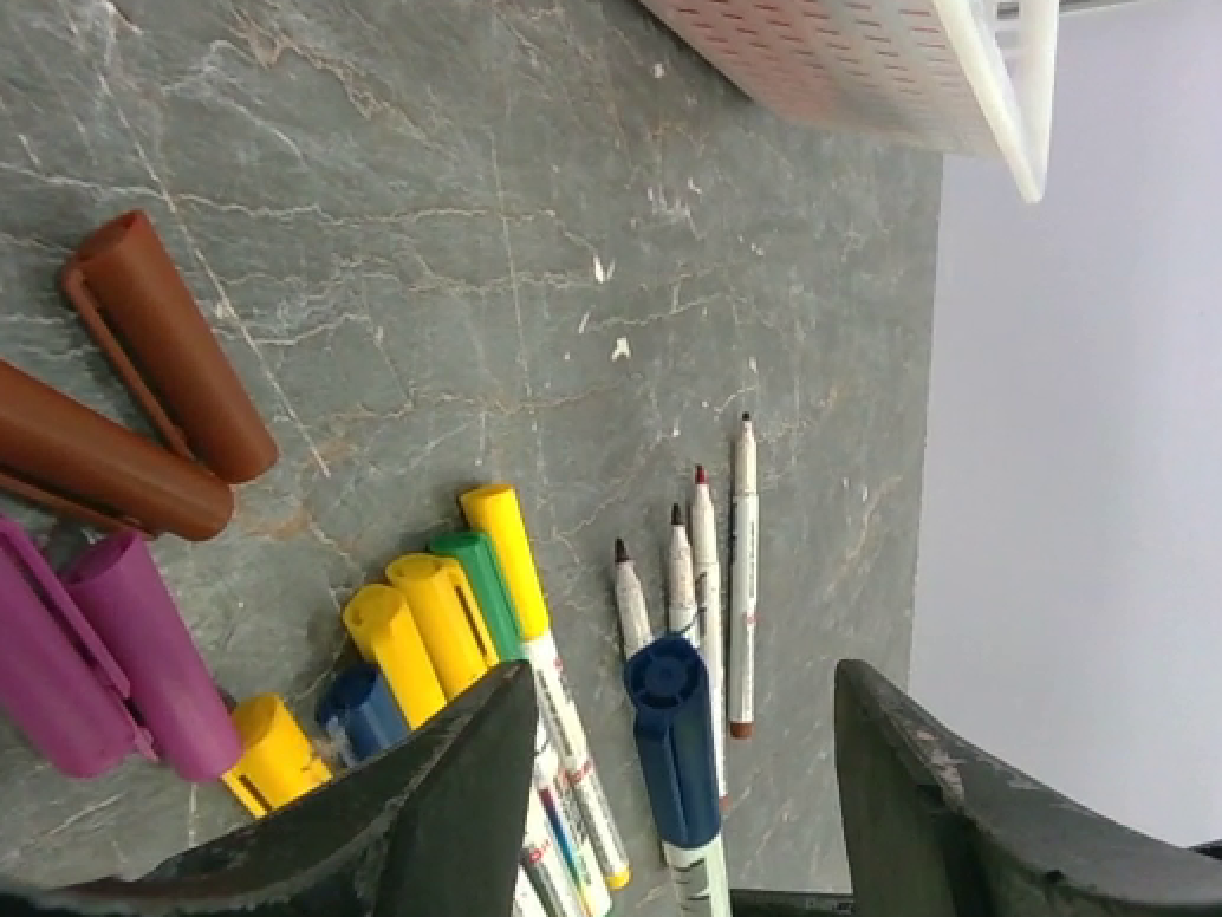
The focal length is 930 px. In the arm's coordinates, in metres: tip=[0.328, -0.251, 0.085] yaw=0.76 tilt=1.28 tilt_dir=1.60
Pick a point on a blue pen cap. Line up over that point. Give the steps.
Blue pen cap: at (667, 672)
Where the gripper would land: (356, 647)
Offset right in the image ≈ -0.019 m, after correcting for the viewing angle (in raw pixels, the point is right of the landing spot)
Offset up in the image ≈ 0.005 m, after correcting for the viewing angle (in raw pixels, the point is below the landing spot)
Image right, in the arm's axes = (cos(yaw), sin(yaw)) = (cos(0.76), sin(0.76)) = (0.725, 0.689)
Image up, in the arm's axes = (-sin(yaw), cos(yaw)) = (-0.689, 0.725)
Move = offset right × image right + offset up × image up = -0.019 × (0.725, 0.689) + 0.005 × (-0.689, 0.725) = (-0.017, -0.009) m
Target = tip + move = (0.328, -0.251) + (-0.017, -0.009) = (0.311, -0.260) m
Length of the move = √((-0.017)² + (-0.009)²) = 0.019 m
Lined up already (within 0.02 m)? 0.019 < 0.02, so yes
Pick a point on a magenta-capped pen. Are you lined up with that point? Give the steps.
Magenta-capped pen: at (91, 660)
Where the gripper would land: (356, 647)
Offset right in the image ≈ -0.053 m
Offset up in the image ≈ 0.007 m
Image right, in the arm's axes = (cos(yaw), sin(yaw)) = (cos(0.76), sin(0.76)) = (0.725, 0.689)
Image up, in the arm's axes = (-sin(yaw), cos(yaw)) = (-0.689, 0.725)
Move = offset right × image right + offset up × image up = -0.053 × (0.725, 0.689) + 0.007 × (-0.689, 0.725) = (-0.043, -0.031) m
Target = tip + move = (0.328, -0.251) + (-0.043, -0.031) = (0.285, -0.282) m
Length of the move = √((-0.043)² + (-0.031)²) = 0.053 m
Lined up (within 0.02 m)? 0.053 ≥ 0.02, so no
